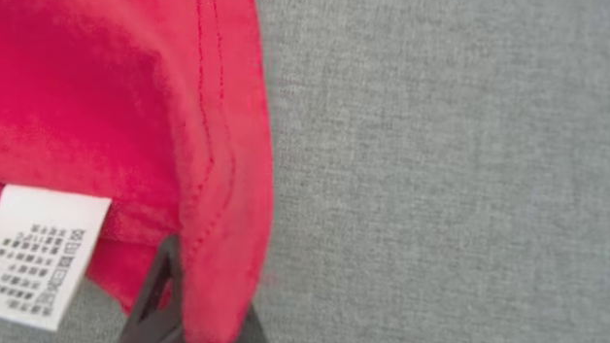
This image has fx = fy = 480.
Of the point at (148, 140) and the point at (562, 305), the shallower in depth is the point at (148, 140).
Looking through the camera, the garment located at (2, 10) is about eleven centimetres away.
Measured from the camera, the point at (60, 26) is eleven centimetres away.
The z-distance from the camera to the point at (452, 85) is fifteen centimetres.
